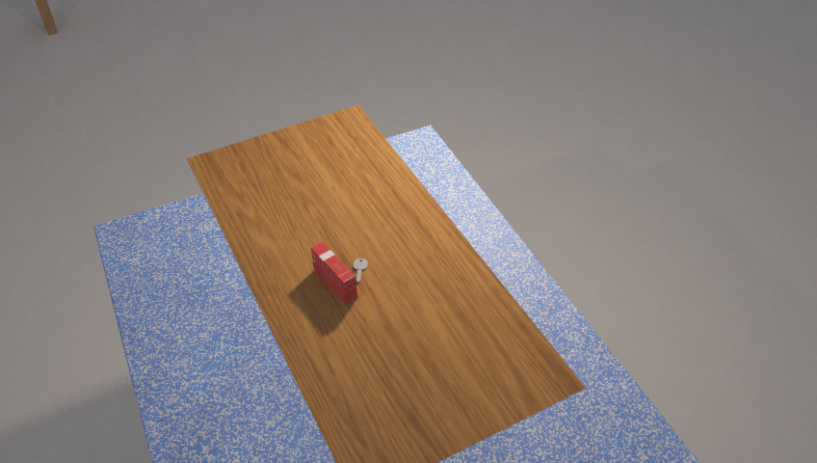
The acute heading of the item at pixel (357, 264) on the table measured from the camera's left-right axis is 86 deg.
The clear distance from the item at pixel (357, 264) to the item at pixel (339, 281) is 1.5 centimeters.
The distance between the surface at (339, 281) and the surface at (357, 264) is 7.6 centimeters.
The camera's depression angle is 46 deg.
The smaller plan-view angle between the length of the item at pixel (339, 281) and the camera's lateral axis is 52 deg.
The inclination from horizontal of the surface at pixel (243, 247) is 0 deg.
